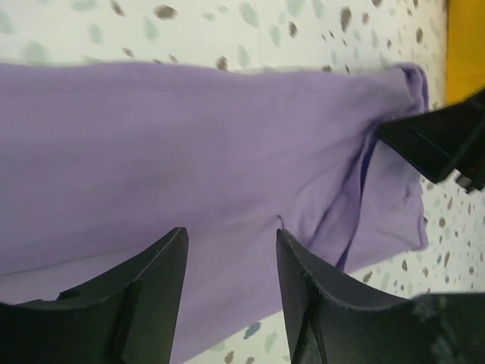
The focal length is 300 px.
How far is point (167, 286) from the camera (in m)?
0.107
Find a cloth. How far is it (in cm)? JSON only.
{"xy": [120, 153], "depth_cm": 19.4}
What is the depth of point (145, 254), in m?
0.104
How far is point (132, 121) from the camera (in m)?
0.196
